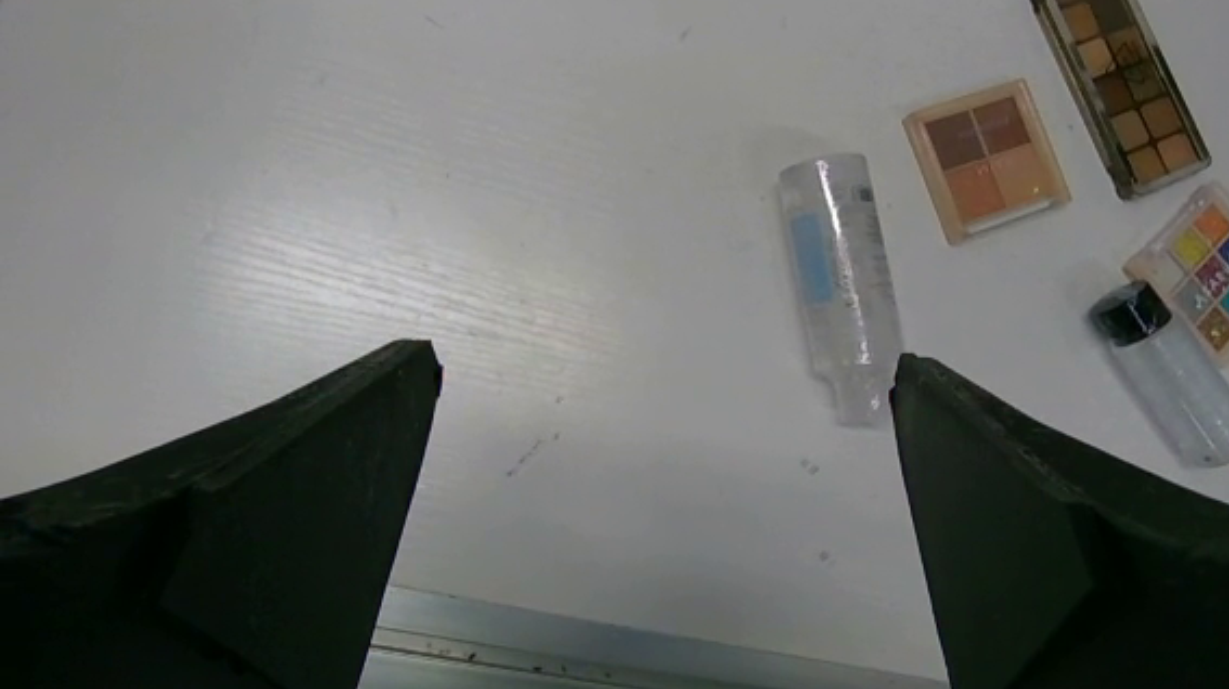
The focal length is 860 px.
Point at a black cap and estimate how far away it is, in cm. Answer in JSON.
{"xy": [1134, 313], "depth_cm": 39.8}
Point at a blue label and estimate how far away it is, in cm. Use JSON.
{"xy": [807, 232], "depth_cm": 37.7}
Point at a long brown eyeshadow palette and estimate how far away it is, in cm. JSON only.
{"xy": [1091, 16], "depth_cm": 44.3}
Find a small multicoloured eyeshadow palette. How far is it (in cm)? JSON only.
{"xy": [1210, 263], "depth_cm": 43.7}
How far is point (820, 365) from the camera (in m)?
0.38
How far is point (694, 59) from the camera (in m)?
0.41
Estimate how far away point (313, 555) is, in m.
0.10
